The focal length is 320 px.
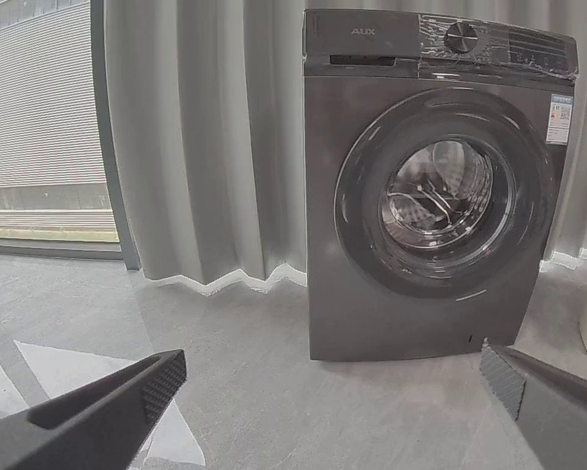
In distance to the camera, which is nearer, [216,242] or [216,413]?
[216,413]

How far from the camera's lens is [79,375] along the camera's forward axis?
0.789 m

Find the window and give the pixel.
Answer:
[25,33]

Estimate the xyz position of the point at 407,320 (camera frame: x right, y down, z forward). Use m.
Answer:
(0.276, 0.216, 0.744)

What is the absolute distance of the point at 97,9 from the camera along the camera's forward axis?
2.785ft

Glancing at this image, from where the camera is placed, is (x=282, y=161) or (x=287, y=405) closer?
(x=287, y=405)

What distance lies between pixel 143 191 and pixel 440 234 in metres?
0.967

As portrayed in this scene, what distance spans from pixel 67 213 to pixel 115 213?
56.9 centimetres

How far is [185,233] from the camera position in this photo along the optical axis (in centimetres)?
111.6

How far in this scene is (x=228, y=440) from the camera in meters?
0.647

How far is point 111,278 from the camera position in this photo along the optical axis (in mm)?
1261

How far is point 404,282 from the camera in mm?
662

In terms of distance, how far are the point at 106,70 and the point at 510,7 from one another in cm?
138.3

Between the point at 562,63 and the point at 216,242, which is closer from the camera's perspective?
the point at 562,63

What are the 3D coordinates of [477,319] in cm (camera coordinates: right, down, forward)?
(47.0, 23.3, 73.3)

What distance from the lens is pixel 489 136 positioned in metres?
0.517

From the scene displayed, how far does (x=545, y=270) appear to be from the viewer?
111.7 centimetres

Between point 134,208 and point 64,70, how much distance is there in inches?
29.49
